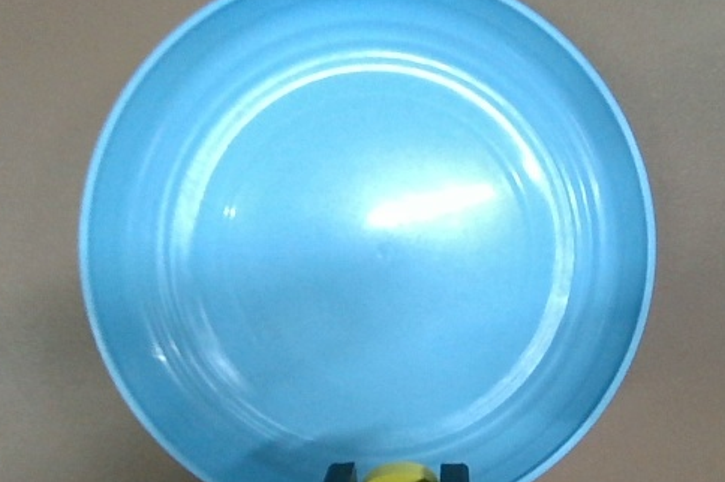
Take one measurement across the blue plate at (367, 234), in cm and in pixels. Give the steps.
Real size ≈ 19.5 cm
Opposite edges: (82, 252), (651, 220)
Size in pixels = √((651 − 82)² + (252 − 220)²) = 570 px
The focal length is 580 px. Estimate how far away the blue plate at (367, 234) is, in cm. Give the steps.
Distance = focal length × real size ÷ size in pixels = 580 × 19.5 ÷ 570 = 19.8 cm
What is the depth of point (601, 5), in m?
0.229
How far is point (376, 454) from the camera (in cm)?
22.0
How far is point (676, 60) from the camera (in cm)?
23.4
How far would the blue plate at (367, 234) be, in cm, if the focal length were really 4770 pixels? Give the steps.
Distance = focal length × real size ÷ size in pixels = 4770 × 19.5 ÷ 570 = 163.2 cm
